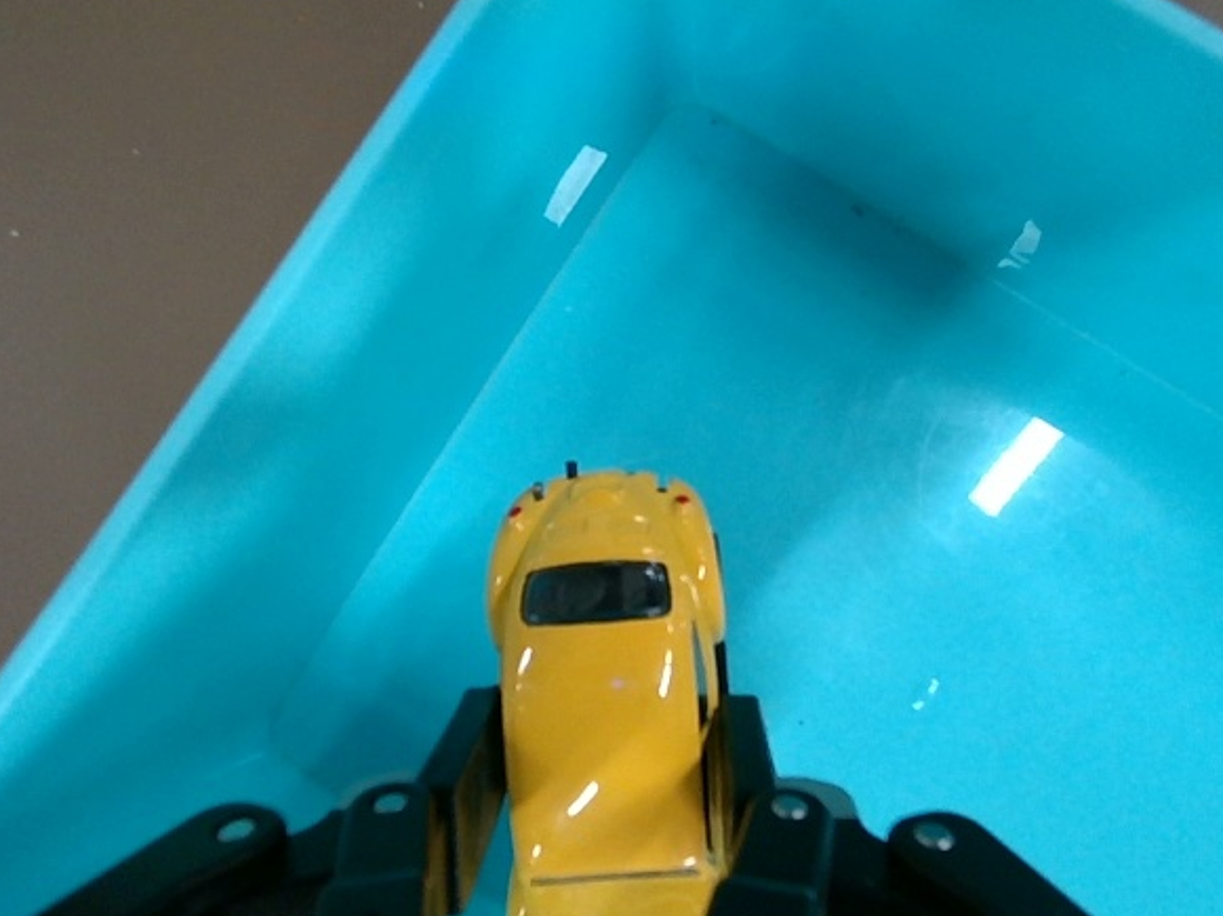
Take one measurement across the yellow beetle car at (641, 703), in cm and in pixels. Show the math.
Real span ~ 3.8 cm
Endpoints: (504, 705), (717, 703)
Span in pixels = sqrt((717 - 504)**2 + (705 - 703)**2) = 213 px
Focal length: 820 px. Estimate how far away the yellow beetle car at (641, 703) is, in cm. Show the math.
Distance = focal length * real span / span in pixels = 820 * 3.8 / 213 = 14.6 cm
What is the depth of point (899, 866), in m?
0.10
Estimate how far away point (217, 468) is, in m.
0.13
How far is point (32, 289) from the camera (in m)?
0.23
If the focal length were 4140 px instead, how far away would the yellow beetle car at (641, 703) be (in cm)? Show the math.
Distance = focal length * real span / span in pixels = 4140 * 3.8 / 213 = 73.9 cm
